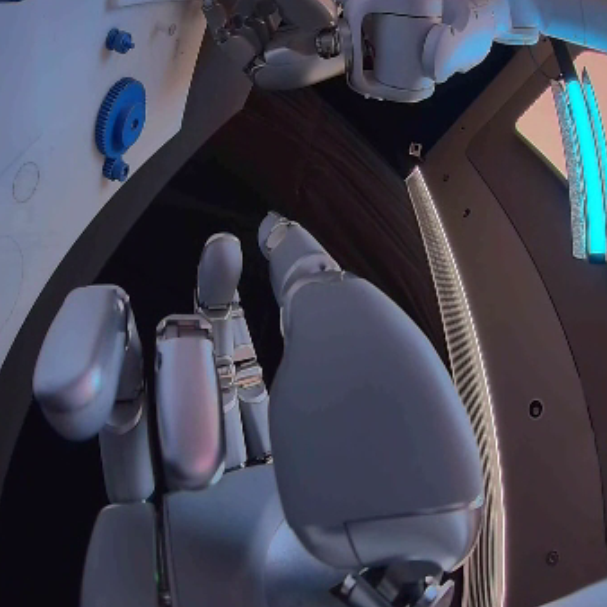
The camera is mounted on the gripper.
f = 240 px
Along the camera's viewing axis, pixel (126,194) is 23.9 cm out.
The distance from the camera to pixel (124,221) is 25.6 cm.
Pixel (149,101) appears at a camera distance of 18.5 cm.
Comparing pixel (149,184) and pixel (178,90), the smaller distance from the camera belongs to pixel (178,90).
The range from the camera to pixel (157,144) is 24.5 cm.
The segment joining pixel (149,101) and pixel (178,90) has a length of 5.6 cm.
The direct distance between pixel (157,144) and pixel (149,184) works out to 6.2 cm.
The distance separating pixel (126,194) and pixel (124,221) is roughly 3.2 cm.
